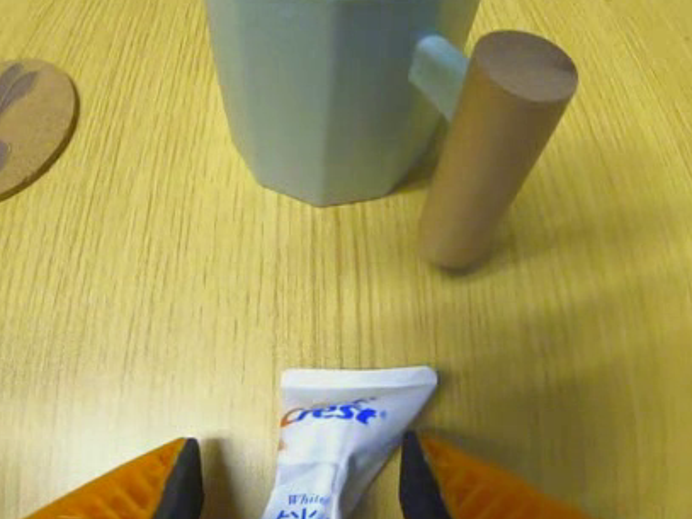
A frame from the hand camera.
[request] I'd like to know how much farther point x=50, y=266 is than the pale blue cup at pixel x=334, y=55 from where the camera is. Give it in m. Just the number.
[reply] 0.051
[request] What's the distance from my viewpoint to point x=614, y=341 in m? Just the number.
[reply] 0.174
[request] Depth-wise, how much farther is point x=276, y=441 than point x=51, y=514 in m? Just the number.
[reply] 0.057
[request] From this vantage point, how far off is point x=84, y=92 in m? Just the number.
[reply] 0.201
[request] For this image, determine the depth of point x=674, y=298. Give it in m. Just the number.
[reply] 0.182
